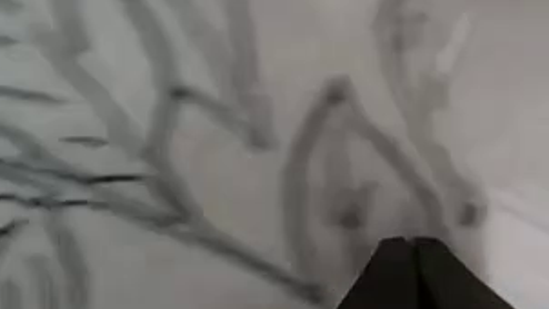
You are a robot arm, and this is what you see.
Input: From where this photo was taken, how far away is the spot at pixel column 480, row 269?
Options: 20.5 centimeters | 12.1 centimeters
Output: 12.1 centimeters
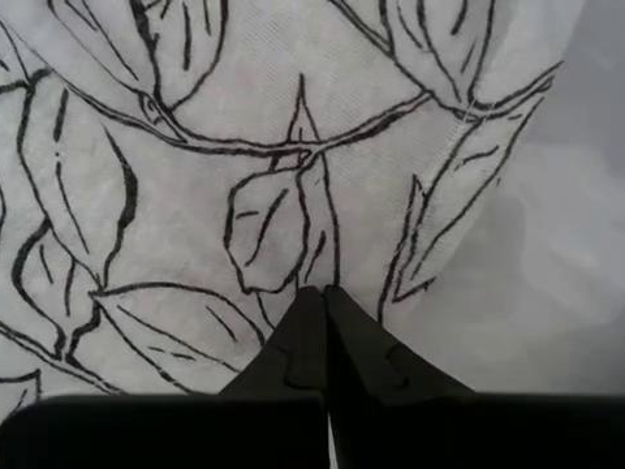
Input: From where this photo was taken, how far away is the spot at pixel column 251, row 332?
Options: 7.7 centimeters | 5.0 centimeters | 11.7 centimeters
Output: 11.7 centimeters
